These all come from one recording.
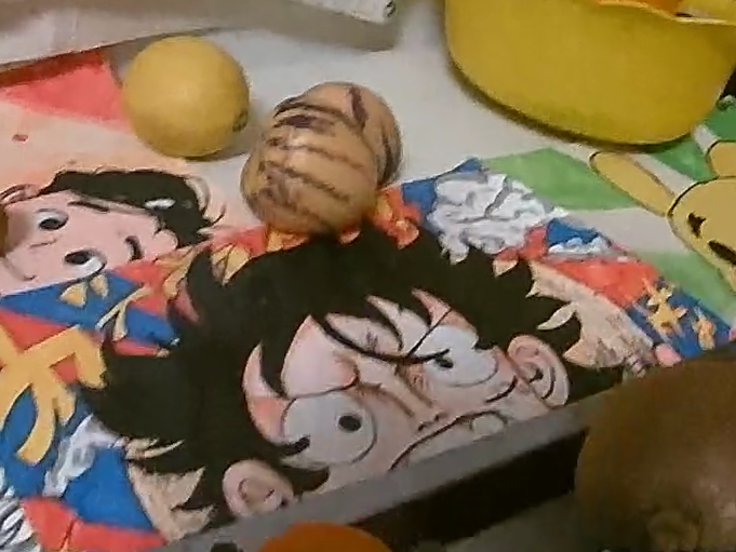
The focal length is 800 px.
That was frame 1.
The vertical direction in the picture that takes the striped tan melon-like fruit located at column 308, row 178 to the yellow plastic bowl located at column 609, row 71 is up.
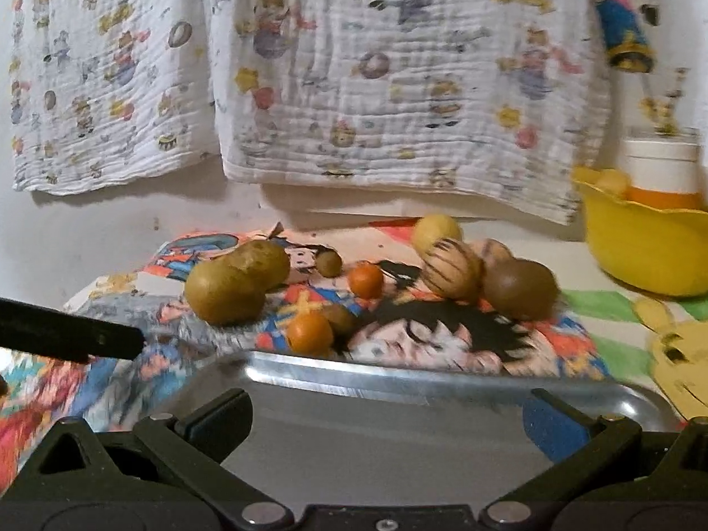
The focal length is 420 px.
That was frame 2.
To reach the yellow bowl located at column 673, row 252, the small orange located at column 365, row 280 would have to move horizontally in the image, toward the right.
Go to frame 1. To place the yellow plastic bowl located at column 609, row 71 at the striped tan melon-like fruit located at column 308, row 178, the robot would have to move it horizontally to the left in the image.
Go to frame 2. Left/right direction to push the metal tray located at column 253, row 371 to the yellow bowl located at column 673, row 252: right.
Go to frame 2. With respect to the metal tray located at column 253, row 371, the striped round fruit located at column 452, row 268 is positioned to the right in the frame.
